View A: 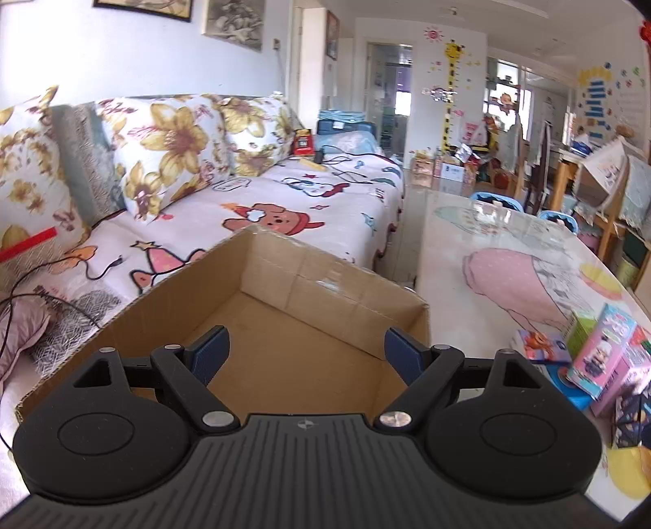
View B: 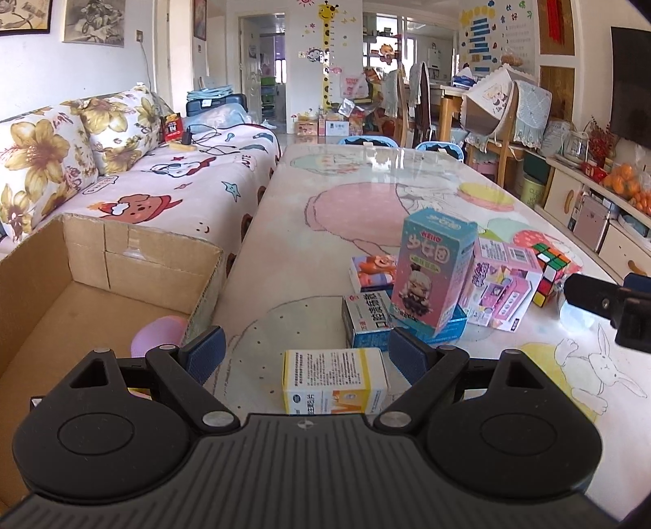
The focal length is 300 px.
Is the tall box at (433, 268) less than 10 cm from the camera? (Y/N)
N
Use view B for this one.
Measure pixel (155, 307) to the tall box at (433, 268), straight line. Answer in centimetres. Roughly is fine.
~26 cm
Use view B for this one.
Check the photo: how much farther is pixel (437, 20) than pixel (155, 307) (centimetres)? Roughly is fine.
~285 cm
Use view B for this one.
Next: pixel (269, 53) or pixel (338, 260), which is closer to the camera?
pixel (338, 260)
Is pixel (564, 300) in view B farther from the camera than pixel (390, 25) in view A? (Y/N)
N
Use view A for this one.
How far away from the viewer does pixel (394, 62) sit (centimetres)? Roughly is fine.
~366 cm
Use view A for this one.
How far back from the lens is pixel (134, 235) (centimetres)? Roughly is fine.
~60 cm
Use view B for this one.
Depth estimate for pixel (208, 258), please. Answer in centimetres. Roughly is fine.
~26 cm
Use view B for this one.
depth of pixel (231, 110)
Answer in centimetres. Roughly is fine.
~150 cm
